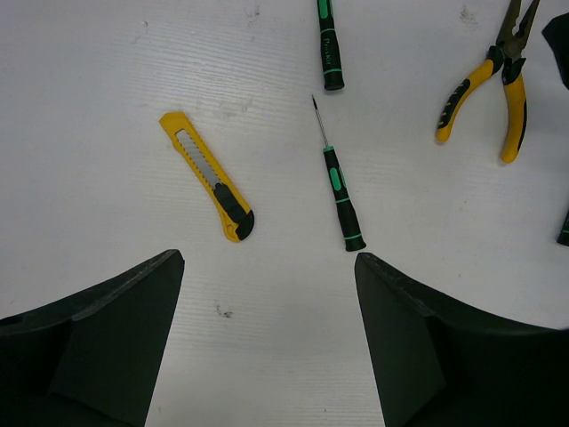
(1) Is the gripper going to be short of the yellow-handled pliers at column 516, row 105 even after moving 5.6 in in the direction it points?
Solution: Yes
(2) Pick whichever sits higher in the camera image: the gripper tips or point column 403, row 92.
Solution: Point column 403, row 92
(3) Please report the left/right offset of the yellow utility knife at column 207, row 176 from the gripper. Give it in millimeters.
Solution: Left by 60 mm
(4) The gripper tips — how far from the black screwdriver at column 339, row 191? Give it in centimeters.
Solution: 17.8 cm
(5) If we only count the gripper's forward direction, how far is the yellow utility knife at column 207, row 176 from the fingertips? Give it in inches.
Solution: 5.6 in
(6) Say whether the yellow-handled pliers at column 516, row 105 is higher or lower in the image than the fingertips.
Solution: Higher
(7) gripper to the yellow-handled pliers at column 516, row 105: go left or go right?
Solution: Right
